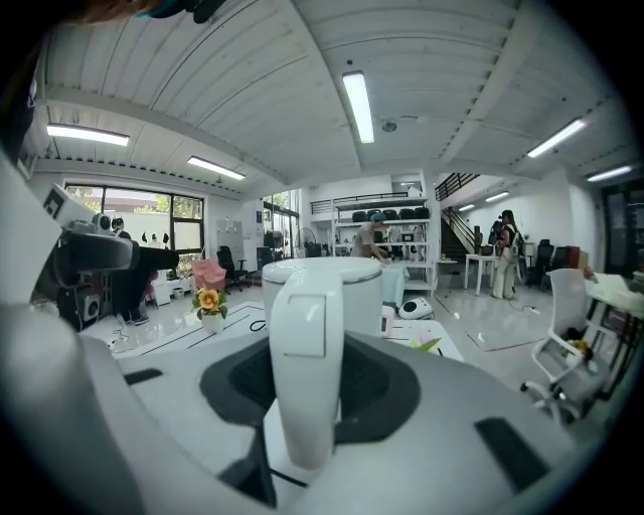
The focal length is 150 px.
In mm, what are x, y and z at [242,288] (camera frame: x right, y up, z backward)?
(-1892, -811, -3662)

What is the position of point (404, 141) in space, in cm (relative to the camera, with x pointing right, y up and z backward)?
(156.0, 203.4, -205.9)

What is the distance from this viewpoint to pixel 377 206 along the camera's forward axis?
2917 mm

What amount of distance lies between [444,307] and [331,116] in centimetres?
325.8

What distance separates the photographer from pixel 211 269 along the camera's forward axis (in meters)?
3.19

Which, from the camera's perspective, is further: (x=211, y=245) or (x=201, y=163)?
(x=211, y=245)

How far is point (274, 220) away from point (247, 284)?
243.6 cm

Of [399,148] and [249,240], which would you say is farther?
[249,240]

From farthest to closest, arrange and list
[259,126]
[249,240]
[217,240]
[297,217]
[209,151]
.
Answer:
[297,217], [249,240], [217,240], [209,151], [259,126]

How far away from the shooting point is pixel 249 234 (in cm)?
474.8

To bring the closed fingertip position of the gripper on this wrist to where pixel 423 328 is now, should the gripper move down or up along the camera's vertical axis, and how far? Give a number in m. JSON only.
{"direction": "down", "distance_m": 0.165}

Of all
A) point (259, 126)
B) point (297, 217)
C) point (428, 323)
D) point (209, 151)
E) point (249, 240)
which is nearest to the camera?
point (428, 323)

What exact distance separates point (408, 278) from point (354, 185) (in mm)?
5552

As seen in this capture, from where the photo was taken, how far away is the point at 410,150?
2294 millimetres

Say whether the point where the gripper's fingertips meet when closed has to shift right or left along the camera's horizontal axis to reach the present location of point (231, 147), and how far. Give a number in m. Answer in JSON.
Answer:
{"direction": "left", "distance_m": 1.432}

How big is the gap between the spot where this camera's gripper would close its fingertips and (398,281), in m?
2.05

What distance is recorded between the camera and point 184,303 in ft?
8.21

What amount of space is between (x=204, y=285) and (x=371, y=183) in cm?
725.2

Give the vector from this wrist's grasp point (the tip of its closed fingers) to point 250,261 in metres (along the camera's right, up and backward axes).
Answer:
(-2.029, -0.077, -4.420)

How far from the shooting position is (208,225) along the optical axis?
11.707 feet

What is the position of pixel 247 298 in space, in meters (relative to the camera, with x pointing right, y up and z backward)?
(-1.442, -0.877, -2.997)

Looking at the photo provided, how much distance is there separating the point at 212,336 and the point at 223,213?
4.50 metres

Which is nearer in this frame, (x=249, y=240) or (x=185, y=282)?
(x=185, y=282)

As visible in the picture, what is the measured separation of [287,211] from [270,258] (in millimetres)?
1912

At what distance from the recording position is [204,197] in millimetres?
3462

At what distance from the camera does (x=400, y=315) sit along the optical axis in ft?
5.67

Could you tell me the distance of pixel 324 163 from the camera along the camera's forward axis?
300.2 cm
